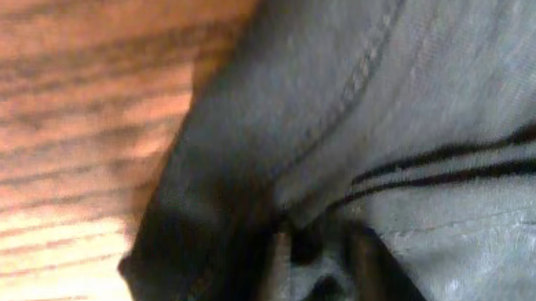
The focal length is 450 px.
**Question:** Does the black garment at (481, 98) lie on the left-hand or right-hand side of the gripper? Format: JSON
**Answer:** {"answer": "right"}

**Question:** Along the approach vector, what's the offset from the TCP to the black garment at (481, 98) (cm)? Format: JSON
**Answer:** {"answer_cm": 1.6}

